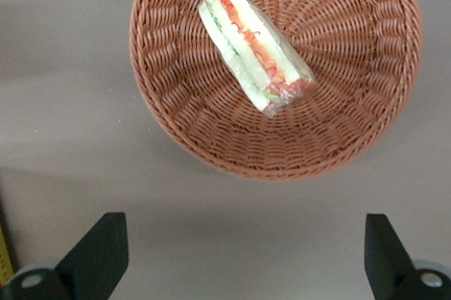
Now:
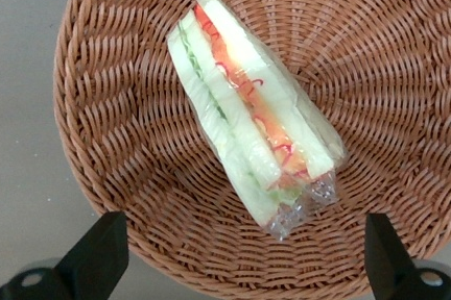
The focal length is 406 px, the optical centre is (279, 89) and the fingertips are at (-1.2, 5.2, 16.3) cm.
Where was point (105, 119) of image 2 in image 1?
[160, 62]
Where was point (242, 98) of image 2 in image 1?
[248, 42]
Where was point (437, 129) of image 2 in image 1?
[377, 65]
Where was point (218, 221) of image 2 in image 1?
[234, 130]
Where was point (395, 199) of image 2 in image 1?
[350, 112]
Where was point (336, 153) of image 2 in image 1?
[305, 74]
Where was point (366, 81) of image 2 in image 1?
[329, 34]
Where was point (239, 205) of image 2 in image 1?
[248, 118]
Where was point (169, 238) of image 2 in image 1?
[203, 138]
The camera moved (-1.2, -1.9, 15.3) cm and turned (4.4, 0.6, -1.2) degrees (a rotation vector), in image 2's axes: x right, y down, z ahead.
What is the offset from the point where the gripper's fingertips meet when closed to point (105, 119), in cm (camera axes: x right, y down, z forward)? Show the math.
In image 1: (160, 62)
Lens distortion: small
Corrected for the turn = (160, 62) rotated by (-4.4, -0.6, 1.2) degrees = (156, 91)
Shift in x = 156 − 105 = 51 px
Pixels from centre = 156 − 279 = -123 px
Depth = (focal length × move right − pixels from centre × move ahead) / shift = (406 × (-1.2) − (-123) × 15.3) / 51 = (-487.2 − (-1881.9)) / 51 = 1394.7 / 51 = 27.3 cm
Right of the camera = (x − centre x) × depth / focal length = (105 − 279) × 27.3 / 406 = -11.7 cm
Down from the camera = (y − centre y) × depth / focal length = (119 − 89) × 27.3 / 406 = 2.0 cm
From the fingertips = (right, down, depth) − fingertips = (-11.7, 2.0, 27.3) − (-1.2, 5.2, 16.3) = (-10.5, -3.2, 11.0) cm
Between the fingers? no
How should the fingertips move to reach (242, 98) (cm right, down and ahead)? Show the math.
In image 1: (248, 42)
Lens distortion: small
Corrected for the turn = (248, 42) rotated by (-4.4, -0.6, 1.2) degrees = (245, 73)
Shift in y = 73 − 98 = -25 px
Pixels from centre = 73 − 89 = -16 px
Depth = (focal length × move down − pixels from centre × move ahead) / shift = (406 × (-1.9) − (-16) × 15.3) / (-25) = (-771.4 − (-244.8)) / (-25) = -526.6 / (-25) = 21.1 cm
Right of the camera = (x − centre x) × depth / focal length = (242 − 279) × 21.1 / 406 = -1.9 cm
Down from the camera = (y − centre y) × depth / focal length = (98 − 89) × 21.1 / 406 = 0.5 cm
From the fingertips = (right, down, depth) − fingertips = (-1.9, 0.5, 21.1) − (-1.2, 5.2, 16.3) = (-0.7, -4.7, 4.8) cm
Between the fingers? no
